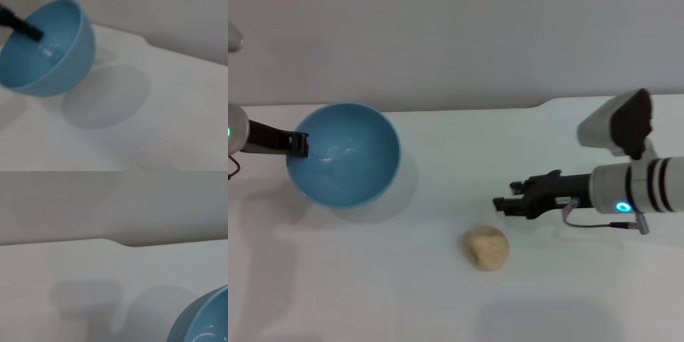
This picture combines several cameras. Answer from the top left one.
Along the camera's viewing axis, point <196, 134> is 26.9 centimetres out.
